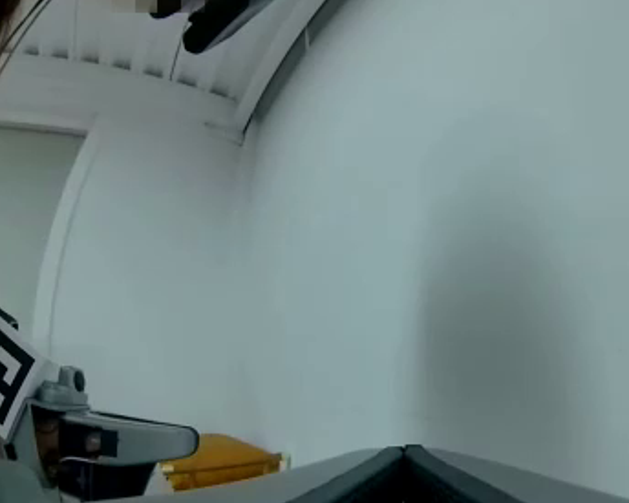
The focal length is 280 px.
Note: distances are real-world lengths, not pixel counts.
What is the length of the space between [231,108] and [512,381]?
2.26 meters

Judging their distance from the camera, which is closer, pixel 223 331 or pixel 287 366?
pixel 287 366

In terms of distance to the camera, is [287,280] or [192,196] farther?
[192,196]

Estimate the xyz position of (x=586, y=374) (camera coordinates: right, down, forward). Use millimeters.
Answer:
(282, 121, 180)

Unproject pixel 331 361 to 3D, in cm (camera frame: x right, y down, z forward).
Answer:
(3.3, 26.1, 63.7)

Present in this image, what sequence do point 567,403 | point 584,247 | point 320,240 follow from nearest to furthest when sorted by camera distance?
1. point 567,403
2. point 584,247
3. point 320,240

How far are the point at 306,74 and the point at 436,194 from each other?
1.26 metres

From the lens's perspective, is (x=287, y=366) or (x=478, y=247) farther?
(x=287, y=366)

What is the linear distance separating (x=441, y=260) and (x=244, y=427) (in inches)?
51.86

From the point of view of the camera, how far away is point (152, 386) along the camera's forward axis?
49.51 inches

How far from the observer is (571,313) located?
0.704ft

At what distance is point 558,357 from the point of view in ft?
0.70

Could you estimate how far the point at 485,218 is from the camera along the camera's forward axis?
1.160 feet

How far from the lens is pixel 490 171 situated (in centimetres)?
36.2

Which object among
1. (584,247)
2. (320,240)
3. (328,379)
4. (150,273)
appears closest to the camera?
(584,247)

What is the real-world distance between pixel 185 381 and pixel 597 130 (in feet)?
5.58

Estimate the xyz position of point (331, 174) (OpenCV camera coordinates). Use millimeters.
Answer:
(45, -226, 835)

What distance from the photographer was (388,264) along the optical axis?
1.725 feet

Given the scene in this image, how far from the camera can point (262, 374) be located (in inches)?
41.48

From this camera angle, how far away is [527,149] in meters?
0.31

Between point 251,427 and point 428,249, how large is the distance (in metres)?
1.16

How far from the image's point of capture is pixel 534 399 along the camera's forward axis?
0.731 ft

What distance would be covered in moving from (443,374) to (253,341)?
0.97m
